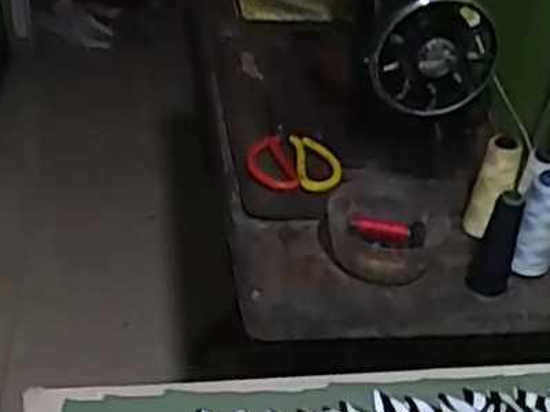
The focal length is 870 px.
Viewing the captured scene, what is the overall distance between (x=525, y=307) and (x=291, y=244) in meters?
0.25

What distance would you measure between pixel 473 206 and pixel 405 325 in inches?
6.96

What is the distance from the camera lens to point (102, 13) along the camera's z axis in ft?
8.28

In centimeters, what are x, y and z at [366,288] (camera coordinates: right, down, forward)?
(9.1, 8.1, 85.4)

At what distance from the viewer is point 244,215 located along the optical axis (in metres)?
0.95

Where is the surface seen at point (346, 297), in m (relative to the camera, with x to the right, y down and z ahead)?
(0.069, 0.089, 0.841)

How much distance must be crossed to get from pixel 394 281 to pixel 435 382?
0.16 meters

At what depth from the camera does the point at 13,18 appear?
2.47 m

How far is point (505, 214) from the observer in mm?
832

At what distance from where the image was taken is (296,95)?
3.884ft

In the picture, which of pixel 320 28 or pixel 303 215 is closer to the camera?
pixel 303 215

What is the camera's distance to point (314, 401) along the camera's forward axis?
2.318ft

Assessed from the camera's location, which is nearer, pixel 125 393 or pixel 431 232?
pixel 125 393

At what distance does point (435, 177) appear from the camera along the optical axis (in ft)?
3.36

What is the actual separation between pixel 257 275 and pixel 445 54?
1.541 ft

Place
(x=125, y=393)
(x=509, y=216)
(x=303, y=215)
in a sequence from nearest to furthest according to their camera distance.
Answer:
(x=125, y=393) → (x=509, y=216) → (x=303, y=215)

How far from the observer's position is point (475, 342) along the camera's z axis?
87.1cm

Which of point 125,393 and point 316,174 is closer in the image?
point 125,393

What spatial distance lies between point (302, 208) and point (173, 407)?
12.97 inches

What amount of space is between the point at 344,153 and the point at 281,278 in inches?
7.89

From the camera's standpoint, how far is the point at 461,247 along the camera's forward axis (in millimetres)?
918

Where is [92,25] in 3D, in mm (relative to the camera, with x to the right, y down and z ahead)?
(-545, -540, 2601)

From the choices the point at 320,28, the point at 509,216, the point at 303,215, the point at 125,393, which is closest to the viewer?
the point at 125,393
